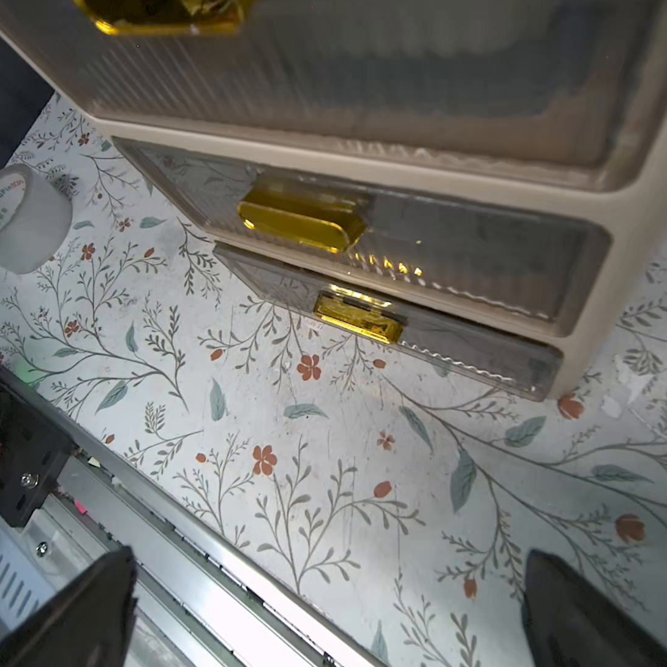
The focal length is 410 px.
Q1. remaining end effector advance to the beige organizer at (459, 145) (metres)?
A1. Estimated 0.058 metres.

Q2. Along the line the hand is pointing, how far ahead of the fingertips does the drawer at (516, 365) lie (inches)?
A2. Roughly 4.3 inches.

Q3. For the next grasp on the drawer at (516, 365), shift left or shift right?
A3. Easy: right.

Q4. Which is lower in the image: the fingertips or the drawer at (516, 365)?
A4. The fingertips are lower in the image.

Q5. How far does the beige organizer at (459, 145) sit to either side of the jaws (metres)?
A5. It comes to 0.033 metres to the right.

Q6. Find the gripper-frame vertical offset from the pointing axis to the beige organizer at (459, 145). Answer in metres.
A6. It's 0.082 metres up in the gripper's frame.

